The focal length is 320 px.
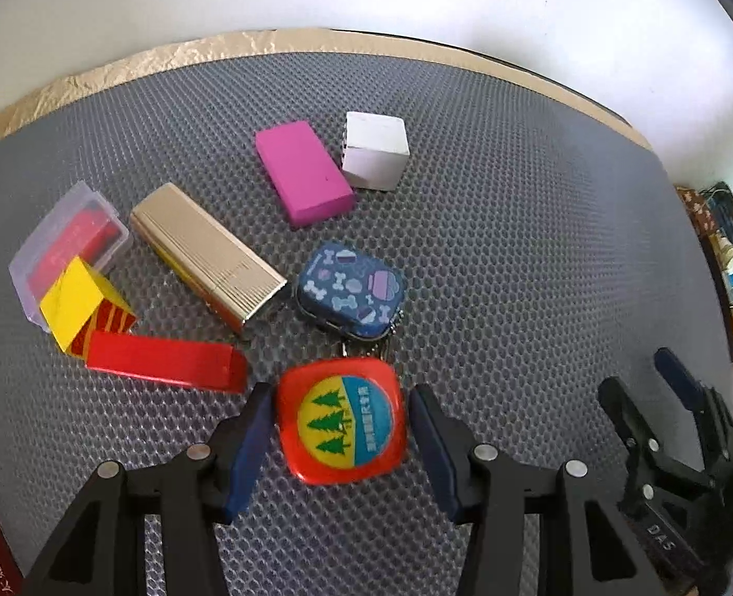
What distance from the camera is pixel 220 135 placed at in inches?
6.15

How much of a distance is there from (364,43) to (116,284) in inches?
10.54

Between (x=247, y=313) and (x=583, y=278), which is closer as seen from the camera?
(x=247, y=313)

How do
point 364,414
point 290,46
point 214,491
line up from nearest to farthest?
point 214,491
point 364,414
point 290,46

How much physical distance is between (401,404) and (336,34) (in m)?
0.299

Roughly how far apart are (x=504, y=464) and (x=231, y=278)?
10.8 centimetres

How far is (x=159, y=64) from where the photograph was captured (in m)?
0.172

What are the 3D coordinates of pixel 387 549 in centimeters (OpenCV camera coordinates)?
(1.1, 10.4, 10.3)

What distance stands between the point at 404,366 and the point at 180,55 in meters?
0.296

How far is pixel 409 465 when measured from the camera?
0.118m

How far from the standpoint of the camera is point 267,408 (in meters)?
0.095

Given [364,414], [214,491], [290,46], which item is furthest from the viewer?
[290,46]

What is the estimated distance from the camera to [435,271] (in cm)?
14.9

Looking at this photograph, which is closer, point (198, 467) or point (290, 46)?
point (198, 467)

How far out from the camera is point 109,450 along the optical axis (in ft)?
0.307

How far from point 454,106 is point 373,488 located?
0.800 feet

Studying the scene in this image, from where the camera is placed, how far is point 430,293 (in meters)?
0.144

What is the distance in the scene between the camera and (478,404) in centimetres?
13.3

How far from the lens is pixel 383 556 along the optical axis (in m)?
0.102

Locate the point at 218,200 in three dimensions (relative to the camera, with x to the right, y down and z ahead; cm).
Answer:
(-7.2, -4.9, 14.1)

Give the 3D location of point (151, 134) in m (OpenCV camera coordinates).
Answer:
(-0.134, -0.105, 0.150)

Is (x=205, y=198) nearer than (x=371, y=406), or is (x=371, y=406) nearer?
(x=371, y=406)

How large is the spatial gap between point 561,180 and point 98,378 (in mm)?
309
